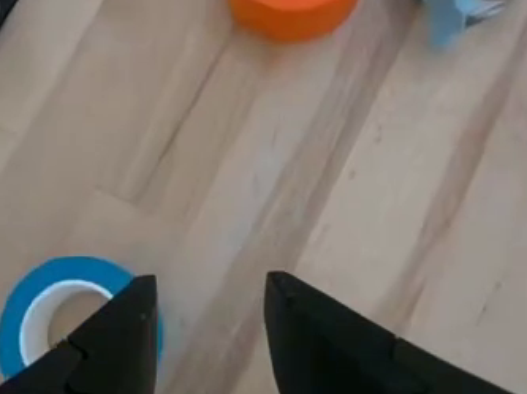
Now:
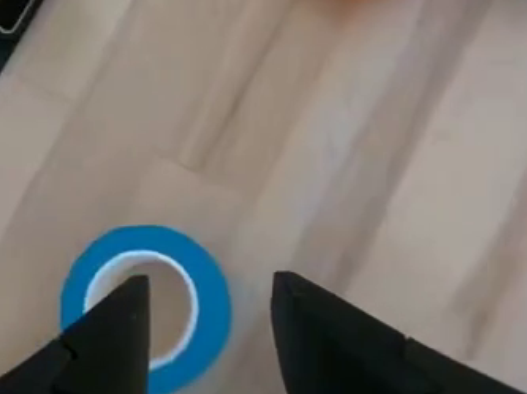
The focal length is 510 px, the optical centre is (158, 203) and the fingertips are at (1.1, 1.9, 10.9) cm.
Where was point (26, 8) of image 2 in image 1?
out of view
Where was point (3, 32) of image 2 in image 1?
out of view
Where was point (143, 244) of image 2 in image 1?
[78, 274]
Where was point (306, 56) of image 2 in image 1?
[234, 99]
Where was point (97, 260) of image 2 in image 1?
[34, 289]
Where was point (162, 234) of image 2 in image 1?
[96, 266]
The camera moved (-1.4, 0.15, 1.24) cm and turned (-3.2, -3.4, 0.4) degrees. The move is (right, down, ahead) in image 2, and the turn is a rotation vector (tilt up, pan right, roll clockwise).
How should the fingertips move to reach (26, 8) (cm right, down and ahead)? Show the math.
Match in image 1: out of view, so can't triangulate
Estimated depth ≈ 24.0 cm
Right of the camera = (x - centre x) · depth / focal length = (26 - 158) · 24.0 / 510 = -6.2 cm
Down from the camera = (y - centre y) · depth / focal length = (8 - 203) · 24.0 / 510 = -9.2 cm
From the fingertips = (right, down, depth) - fingertips = (-6.2, -9.2, 24.0) - (1.1, 1.9, 10.9) = (-7.3, -11.1, 13.1) cm
Between the fingers? no
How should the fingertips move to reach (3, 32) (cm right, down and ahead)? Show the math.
Match in image 1: out of view, so can't triangulate
Estimated depth ≈ 23.4 cm
Right of the camera = (x - centre x) · depth / focal length = (3 - 158) · 23.4 / 510 = -7.1 cm
Down from the camera = (y - centre y) · depth / focal length = (32 - 203) · 23.4 / 510 = -7.8 cm
From the fingertips = (right, down, depth) - fingertips = (-7.1, -7.8, 23.4) - (1.1, 1.9, 10.9) = (-8.2, -9.7, 12.5) cm
Between the fingers? no
